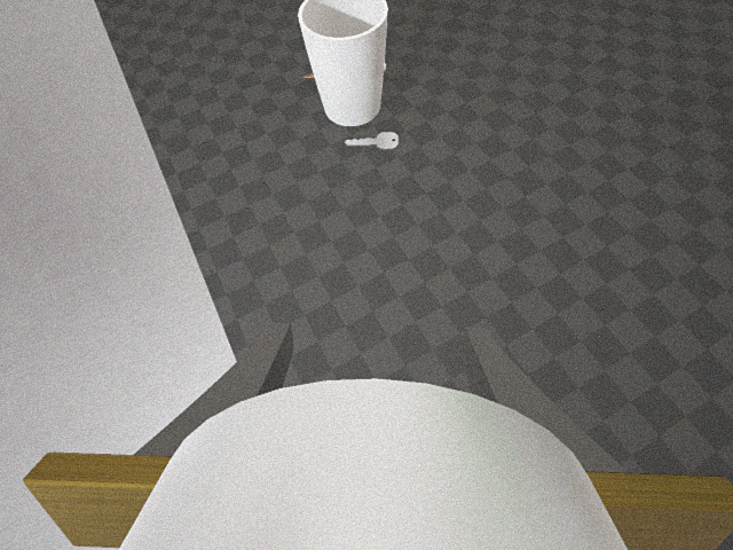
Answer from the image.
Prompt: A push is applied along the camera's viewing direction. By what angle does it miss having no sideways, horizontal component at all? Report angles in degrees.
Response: 23

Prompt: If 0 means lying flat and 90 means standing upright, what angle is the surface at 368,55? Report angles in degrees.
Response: 86

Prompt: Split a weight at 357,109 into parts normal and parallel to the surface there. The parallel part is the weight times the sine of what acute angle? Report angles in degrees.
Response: 84

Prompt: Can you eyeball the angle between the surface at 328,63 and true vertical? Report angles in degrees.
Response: 4

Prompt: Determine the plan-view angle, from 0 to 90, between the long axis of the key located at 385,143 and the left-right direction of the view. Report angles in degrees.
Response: 1

